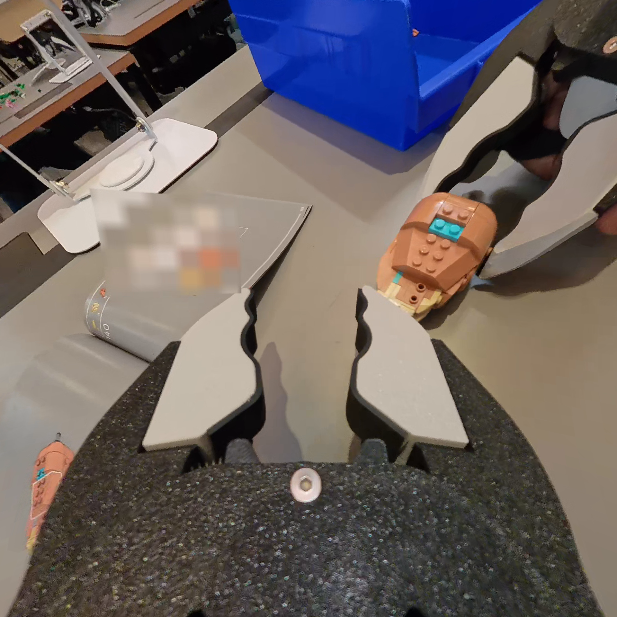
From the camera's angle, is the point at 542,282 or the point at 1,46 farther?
the point at 1,46

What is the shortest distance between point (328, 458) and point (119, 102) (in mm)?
1826

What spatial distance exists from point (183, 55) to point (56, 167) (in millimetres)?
1023

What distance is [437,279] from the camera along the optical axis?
0.449 feet

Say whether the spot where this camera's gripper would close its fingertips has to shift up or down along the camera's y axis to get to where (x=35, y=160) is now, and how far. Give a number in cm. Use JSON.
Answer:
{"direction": "up", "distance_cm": 65.1}

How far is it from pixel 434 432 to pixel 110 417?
0.266 ft

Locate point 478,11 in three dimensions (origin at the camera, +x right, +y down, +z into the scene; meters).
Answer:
(0.187, -0.326, 0.284)

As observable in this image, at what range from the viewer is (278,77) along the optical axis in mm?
322

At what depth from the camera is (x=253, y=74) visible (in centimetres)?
40.5

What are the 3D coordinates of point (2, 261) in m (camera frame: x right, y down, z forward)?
(-0.369, -0.056, 0.312)

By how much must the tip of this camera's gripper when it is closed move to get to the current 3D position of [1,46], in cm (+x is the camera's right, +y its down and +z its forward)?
(-188.1, -160.1, 144.4)

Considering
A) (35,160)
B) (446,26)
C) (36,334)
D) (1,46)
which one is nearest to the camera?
(36,334)

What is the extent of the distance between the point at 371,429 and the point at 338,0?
0.922 ft

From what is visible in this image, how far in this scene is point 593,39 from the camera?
11.4 centimetres

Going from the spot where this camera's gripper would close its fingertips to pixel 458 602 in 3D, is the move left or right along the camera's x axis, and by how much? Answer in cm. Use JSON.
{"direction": "right", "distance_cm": 2.2}

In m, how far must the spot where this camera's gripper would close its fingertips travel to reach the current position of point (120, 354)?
0.153

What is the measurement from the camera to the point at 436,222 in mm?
141

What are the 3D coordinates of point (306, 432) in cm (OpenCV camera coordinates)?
(-0.1, 7.2, 15.1)

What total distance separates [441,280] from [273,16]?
313 millimetres

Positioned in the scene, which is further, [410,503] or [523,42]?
[523,42]

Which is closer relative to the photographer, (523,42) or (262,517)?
(262,517)

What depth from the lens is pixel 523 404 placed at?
5.30 inches

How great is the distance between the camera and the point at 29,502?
156 mm

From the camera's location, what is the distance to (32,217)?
0.348m

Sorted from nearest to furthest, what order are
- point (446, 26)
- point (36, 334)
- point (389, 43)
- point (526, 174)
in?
1. point (389, 43)
2. point (526, 174)
3. point (36, 334)
4. point (446, 26)

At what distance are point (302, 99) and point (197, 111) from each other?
0.591ft

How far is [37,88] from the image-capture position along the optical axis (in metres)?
1.176
